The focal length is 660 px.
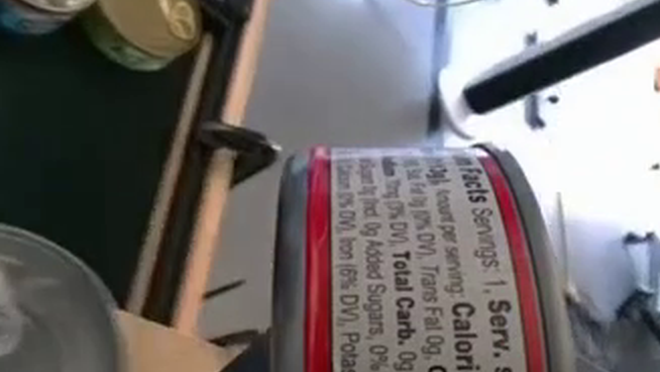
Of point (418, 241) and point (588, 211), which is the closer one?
point (418, 241)

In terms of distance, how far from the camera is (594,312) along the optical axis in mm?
2806

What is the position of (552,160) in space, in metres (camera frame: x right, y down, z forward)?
(1.009, -0.112, 2.959)

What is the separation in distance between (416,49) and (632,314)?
1.686m

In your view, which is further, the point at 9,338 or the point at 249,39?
the point at 249,39

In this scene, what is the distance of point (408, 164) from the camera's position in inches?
3.76

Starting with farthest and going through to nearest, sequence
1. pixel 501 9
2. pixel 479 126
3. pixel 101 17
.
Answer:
pixel 501 9 > pixel 479 126 > pixel 101 17

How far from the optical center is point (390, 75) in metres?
2.294

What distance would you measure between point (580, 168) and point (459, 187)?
129.30 inches

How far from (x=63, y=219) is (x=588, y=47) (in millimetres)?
2072

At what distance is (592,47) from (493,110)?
44.7 centimetres

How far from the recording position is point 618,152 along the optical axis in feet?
11.665

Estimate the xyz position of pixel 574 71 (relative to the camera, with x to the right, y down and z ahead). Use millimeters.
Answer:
(834, -386, 2241)

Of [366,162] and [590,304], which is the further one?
[590,304]

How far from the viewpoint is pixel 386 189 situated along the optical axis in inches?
3.55

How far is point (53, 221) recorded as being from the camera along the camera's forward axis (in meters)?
0.429

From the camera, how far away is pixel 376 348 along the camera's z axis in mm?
74

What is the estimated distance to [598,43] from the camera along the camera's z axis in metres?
2.139

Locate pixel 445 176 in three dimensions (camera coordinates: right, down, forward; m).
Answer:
(0.016, -0.001, 0.092)

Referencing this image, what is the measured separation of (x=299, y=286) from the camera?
80 mm

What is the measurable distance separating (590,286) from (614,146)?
1046 millimetres

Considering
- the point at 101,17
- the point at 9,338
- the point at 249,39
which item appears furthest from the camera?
the point at 249,39

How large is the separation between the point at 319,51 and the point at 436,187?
201.0 cm
